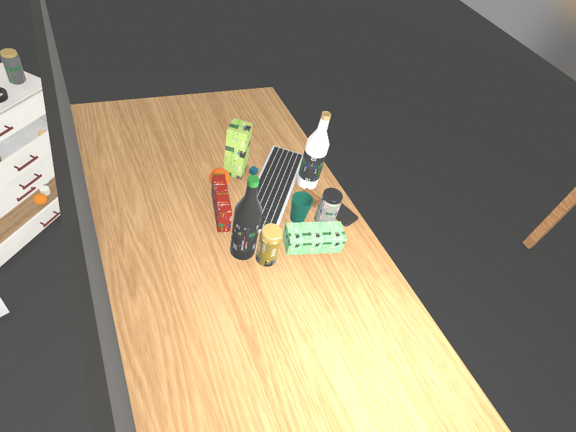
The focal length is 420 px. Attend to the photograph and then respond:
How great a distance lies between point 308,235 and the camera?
1273 millimetres

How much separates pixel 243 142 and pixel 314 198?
302mm

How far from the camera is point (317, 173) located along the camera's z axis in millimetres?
1460

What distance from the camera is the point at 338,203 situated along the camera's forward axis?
4.332ft

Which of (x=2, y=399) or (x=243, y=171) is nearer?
(x=243, y=171)

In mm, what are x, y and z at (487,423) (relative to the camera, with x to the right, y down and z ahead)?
(505, 525, 1058)

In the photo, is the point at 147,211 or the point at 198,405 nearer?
the point at 198,405

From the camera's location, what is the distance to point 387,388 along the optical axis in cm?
107.3

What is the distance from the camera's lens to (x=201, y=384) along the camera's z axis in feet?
3.277

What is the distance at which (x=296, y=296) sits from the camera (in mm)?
1207

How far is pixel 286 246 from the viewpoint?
1.289 m

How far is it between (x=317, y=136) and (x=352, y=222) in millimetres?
316

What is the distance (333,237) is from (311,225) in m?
0.079

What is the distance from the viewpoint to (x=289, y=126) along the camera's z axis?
1.744m

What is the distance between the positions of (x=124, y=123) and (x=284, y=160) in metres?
0.616

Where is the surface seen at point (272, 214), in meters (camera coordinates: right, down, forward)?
(-0.051, -0.004, 1.376)
